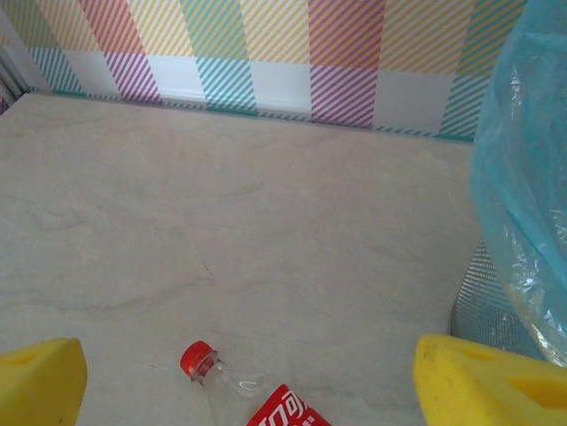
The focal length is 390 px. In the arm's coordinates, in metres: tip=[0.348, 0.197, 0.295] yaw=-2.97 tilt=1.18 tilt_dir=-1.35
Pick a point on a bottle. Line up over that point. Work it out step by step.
Bottle: at (258, 413)
Going straight down, the gripper lands: below the image
Offset right in the image ≈ -0.023 m
Offset up in the image ≈ 0.043 m
Image right, in the arm's axes = (cos(yaw), sin(yaw)) = (cos(-2.97), sin(-2.97)) = (-0.985, -0.171)
Image up, in the arm's axes = (-sin(yaw), cos(yaw)) = (0.171, -0.985)
Move = offset right × image right + offset up × image up = -0.023 × (-0.985, -0.171) + 0.043 × (0.171, -0.985) = (0.030, -0.038) m
Goal = tip + move = (0.348, 0.197) + (0.030, -0.038) = (0.378, 0.159) m
Distance to move = √(0.030² + (-0.038)²) = 0.048 m
Already lined up (within 0.02 m)? 0.048 ≥ 0.02, so no
